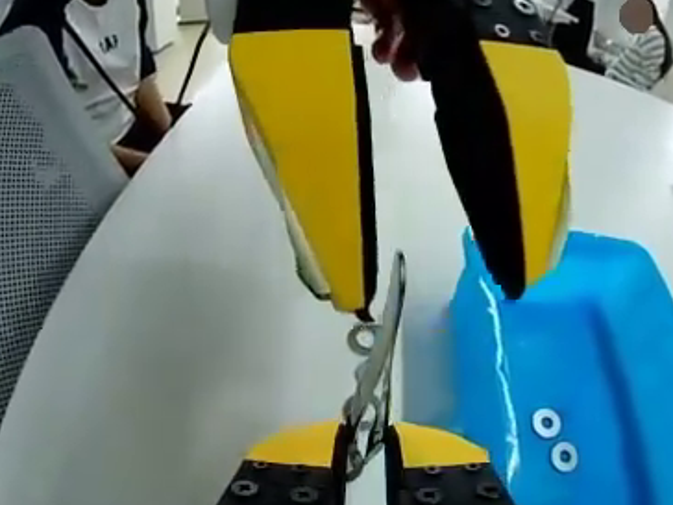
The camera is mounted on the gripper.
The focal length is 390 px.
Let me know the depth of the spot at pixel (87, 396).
160 mm
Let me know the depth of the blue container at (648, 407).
148 mm
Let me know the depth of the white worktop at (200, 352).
185 mm
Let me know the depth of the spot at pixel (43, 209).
220 mm
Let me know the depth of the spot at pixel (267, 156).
62 mm
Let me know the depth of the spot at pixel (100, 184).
263 mm
